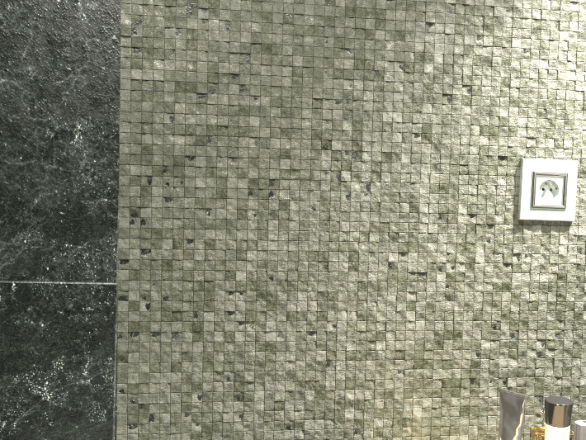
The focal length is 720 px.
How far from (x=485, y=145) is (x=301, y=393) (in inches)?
25.0

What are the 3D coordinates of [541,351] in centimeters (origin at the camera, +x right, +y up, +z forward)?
(53, -28, 150)

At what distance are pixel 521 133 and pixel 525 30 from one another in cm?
21

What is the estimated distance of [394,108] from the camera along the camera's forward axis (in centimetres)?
145

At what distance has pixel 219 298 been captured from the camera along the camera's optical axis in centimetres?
147

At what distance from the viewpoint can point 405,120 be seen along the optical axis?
1.45 metres

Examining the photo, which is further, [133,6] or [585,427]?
[585,427]

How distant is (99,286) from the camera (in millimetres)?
1460

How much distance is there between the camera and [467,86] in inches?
57.1

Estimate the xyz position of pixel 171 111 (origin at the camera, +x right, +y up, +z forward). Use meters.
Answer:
(-0.23, 0.21, 1.43)

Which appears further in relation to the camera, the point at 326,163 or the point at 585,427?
the point at 585,427

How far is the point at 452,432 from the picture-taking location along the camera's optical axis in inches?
59.2

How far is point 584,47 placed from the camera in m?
1.45

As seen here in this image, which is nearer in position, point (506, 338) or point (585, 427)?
point (506, 338)

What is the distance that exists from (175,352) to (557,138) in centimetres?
90

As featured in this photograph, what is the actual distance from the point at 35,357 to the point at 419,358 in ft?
2.48

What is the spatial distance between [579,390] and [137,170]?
1.03 m

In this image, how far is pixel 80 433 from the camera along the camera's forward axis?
4.86ft

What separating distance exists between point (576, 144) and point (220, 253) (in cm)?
77

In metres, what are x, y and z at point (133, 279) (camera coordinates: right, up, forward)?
(-0.31, -0.12, 1.46)

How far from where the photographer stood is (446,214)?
1.47 meters
